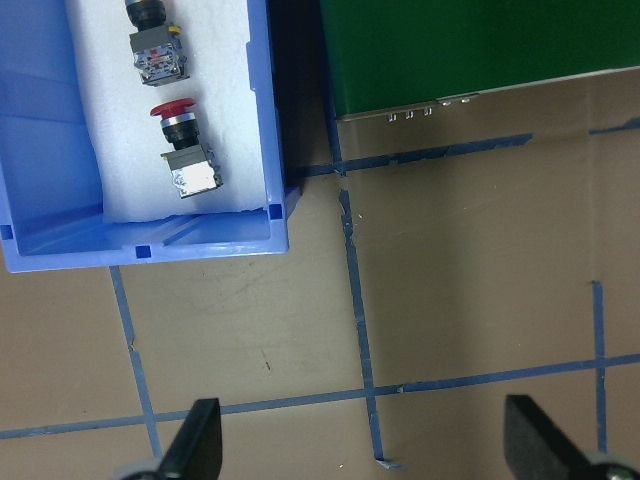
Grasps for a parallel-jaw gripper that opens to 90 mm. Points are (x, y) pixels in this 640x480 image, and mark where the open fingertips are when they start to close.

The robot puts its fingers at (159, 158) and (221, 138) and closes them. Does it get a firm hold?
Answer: Yes

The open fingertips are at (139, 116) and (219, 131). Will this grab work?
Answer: Yes

